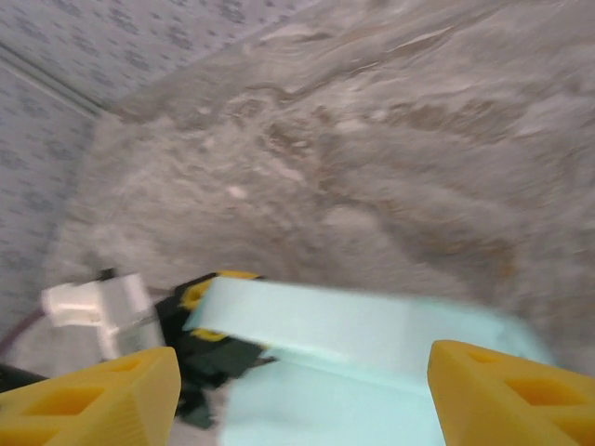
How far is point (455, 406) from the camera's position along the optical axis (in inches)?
3.15

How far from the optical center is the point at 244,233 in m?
0.410

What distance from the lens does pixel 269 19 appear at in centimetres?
54.0

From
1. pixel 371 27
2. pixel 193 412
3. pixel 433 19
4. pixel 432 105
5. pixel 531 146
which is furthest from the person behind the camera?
pixel 371 27

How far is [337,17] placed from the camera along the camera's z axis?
1.496 feet

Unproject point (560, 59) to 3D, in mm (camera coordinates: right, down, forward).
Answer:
(211, -132, 290)

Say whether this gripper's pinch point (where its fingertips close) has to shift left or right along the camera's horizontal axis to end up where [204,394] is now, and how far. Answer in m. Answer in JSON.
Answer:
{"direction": "left", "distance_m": 0.067}

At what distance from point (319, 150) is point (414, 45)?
14.6 centimetres

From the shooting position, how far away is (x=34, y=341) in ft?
1.887

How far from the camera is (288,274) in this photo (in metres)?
0.359

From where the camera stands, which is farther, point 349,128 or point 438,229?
point 349,128

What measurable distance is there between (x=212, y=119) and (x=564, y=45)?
1.351 feet

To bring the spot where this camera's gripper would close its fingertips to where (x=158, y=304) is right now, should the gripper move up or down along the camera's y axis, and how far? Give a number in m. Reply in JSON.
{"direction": "down", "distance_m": 0.027}

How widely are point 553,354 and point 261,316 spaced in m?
0.187

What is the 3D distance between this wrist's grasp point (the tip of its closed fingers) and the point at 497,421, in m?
0.045

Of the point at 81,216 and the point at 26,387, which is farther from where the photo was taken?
the point at 81,216

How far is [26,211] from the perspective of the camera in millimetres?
666

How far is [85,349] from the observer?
494 mm

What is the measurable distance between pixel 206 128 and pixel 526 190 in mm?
411

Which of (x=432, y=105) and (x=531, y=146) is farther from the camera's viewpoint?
(x=432, y=105)

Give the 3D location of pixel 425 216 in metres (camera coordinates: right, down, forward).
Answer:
(0.107, -0.006, 0.305)

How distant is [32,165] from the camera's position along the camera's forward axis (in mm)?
685

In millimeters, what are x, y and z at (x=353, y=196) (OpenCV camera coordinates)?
(53, -26, 350)

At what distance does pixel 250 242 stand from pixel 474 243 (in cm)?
22.5

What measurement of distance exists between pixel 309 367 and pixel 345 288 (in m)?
0.074

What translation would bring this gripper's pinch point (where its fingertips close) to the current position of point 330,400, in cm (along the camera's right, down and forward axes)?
(2.4, 10.5, 19.4)

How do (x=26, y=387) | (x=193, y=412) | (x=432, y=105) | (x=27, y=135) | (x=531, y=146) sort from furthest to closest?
(x=27, y=135), (x=432, y=105), (x=531, y=146), (x=193, y=412), (x=26, y=387)
